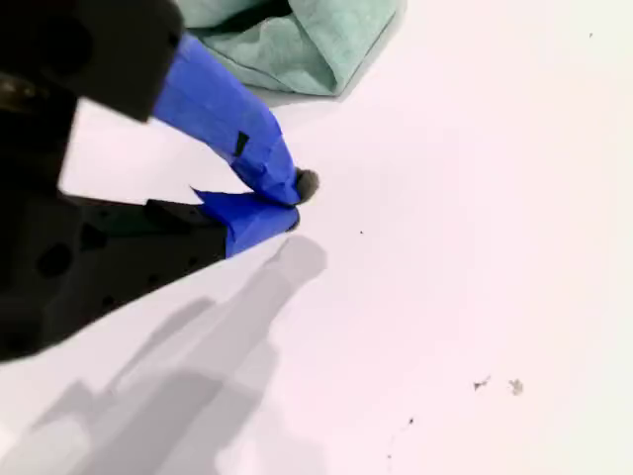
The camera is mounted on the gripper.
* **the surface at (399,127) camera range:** 21 cm
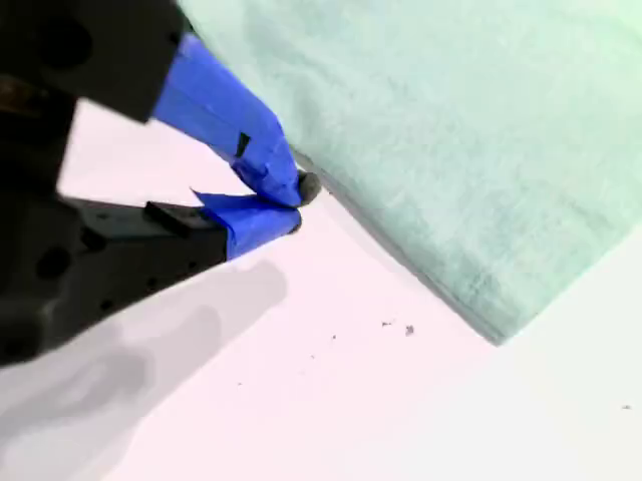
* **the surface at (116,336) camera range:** 15 cm
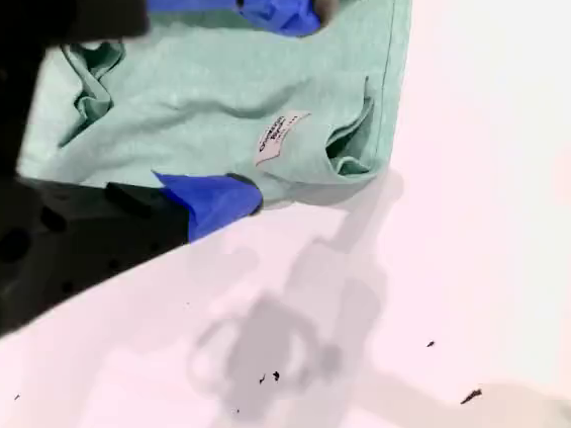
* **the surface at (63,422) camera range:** 28 cm
